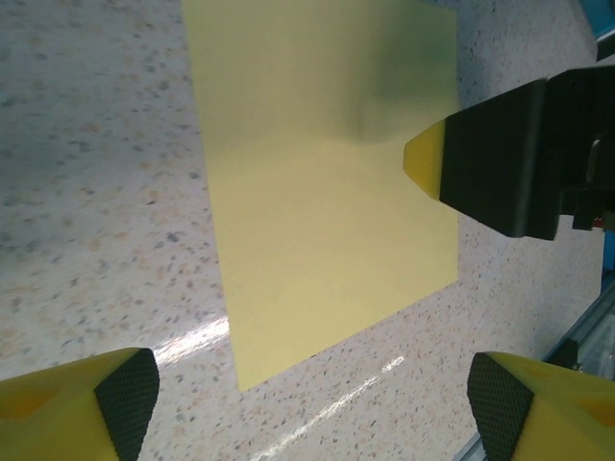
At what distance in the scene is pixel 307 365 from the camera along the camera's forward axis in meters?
0.204

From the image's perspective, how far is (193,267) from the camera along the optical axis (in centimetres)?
15.7

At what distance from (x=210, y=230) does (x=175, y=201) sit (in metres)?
0.020

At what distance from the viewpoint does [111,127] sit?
0.132 m

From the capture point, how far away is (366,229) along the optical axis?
8.63 inches

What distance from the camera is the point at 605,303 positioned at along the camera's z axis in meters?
0.564

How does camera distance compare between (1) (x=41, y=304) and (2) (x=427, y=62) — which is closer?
(1) (x=41, y=304)

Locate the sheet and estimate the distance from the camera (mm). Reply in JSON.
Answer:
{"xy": [327, 192], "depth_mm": 197}

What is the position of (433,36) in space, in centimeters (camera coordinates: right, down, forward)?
(8.0, -12.3, 23.5)

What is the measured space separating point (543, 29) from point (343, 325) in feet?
1.055

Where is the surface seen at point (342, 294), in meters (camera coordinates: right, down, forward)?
(0.020, 0.037, 0.213)

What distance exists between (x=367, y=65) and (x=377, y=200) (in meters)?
0.075

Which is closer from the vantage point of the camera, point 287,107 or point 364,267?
point 287,107

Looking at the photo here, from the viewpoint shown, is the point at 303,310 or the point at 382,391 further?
the point at 382,391

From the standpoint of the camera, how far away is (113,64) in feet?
0.425

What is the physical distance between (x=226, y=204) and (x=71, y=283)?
2.55 inches

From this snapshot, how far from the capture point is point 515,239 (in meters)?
0.345

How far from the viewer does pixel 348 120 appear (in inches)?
7.86
